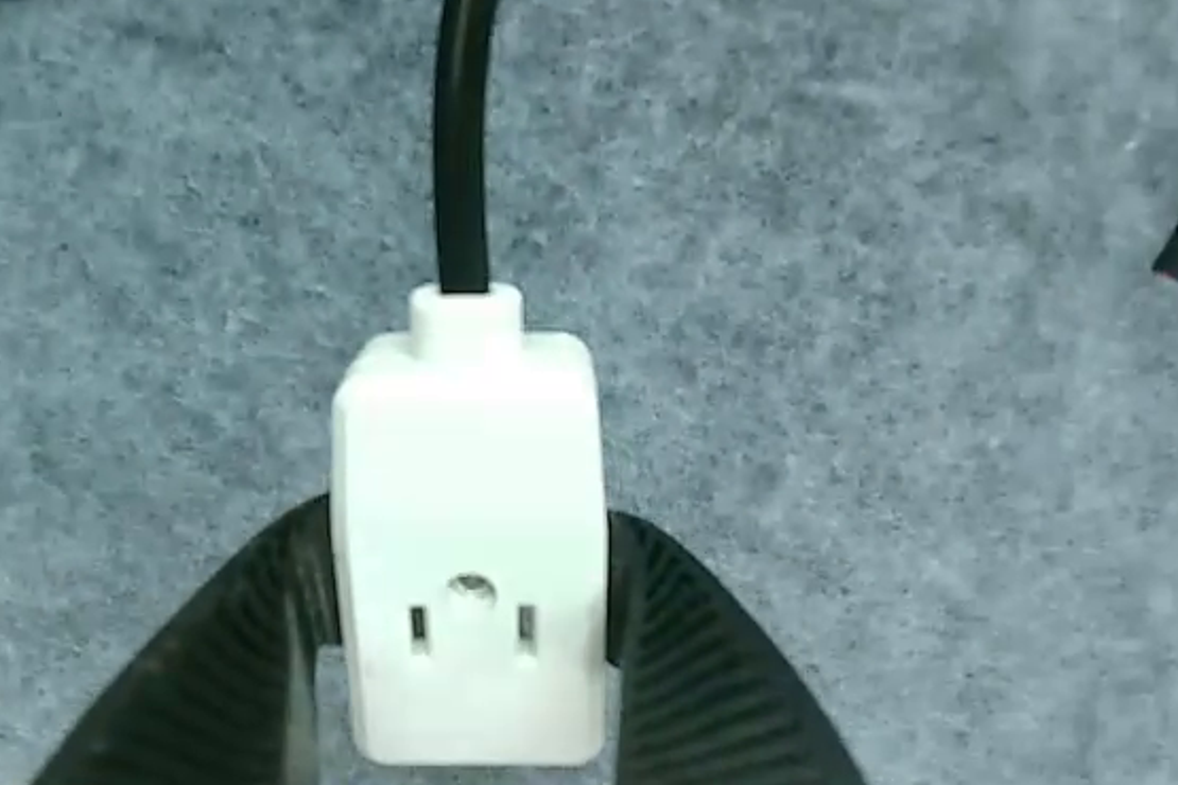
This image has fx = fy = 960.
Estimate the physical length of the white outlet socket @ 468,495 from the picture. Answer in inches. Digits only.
2.3
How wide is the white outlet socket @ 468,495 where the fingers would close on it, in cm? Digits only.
3.2
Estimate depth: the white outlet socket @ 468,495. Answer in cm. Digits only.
11.1
